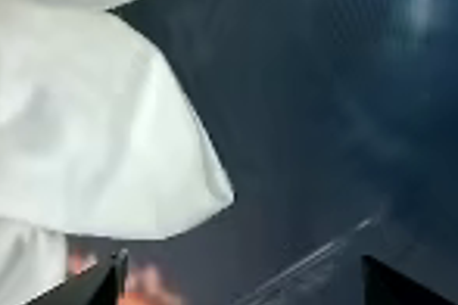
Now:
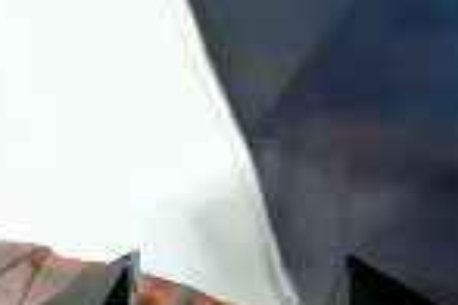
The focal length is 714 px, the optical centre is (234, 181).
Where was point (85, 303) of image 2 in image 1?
on the gripper
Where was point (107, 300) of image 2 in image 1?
on the gripper
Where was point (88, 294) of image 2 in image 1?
on the gripper
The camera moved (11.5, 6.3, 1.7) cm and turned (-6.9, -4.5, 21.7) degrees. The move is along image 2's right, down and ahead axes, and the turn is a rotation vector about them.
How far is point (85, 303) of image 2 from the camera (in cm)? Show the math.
Same point in image 1: it moves with the camera, so can't triangulate
Depth by eye ≈ 15.9 cm
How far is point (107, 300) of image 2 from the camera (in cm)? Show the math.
Same point in image 1: it moves with the camera, so can't triangulate
Depth by eye ≈ 16.5 cm
